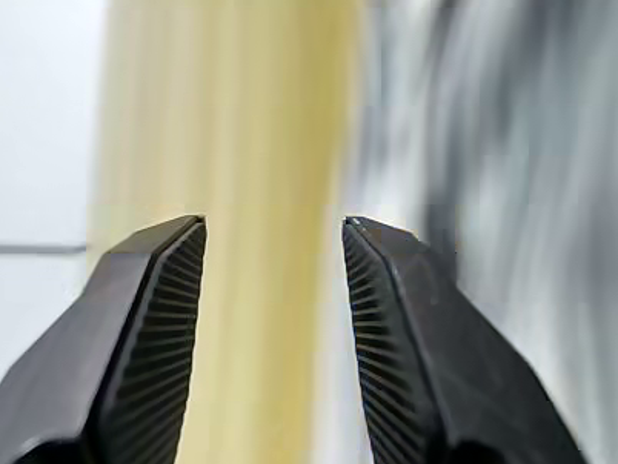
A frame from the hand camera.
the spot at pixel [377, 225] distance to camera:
8.6 cm
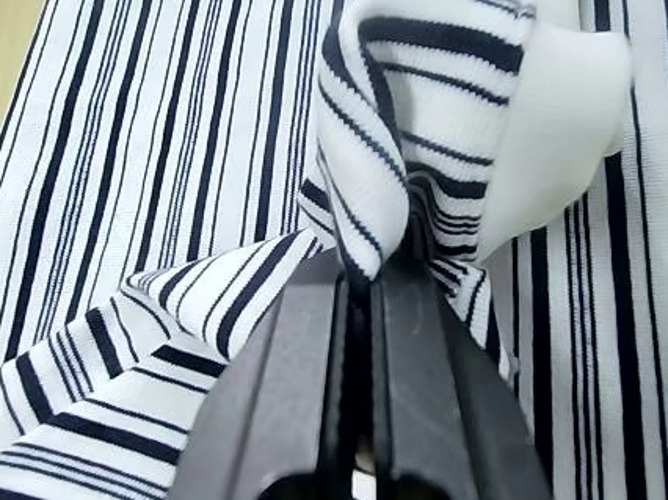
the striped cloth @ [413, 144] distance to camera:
7.9 cm
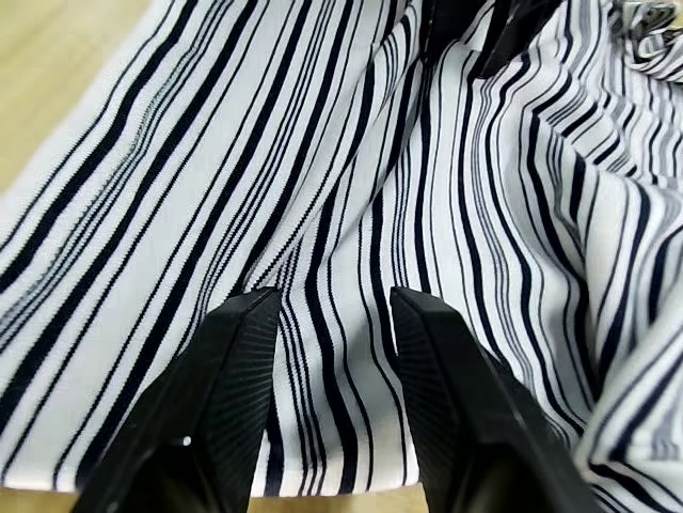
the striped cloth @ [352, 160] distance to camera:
13.7 cm
